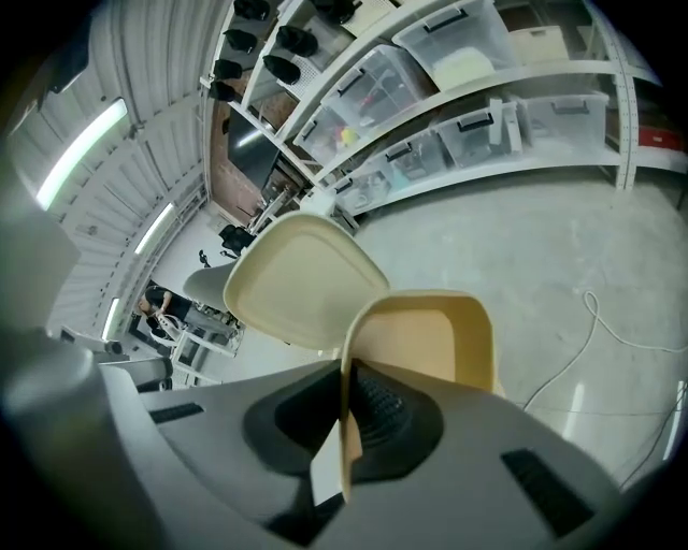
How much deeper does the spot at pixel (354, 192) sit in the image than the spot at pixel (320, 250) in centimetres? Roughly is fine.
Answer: 94 cm.
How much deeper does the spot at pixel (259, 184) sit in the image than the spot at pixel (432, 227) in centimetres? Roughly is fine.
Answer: 99 cm.
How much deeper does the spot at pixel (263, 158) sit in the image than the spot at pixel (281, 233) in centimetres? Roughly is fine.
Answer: 125 cm.
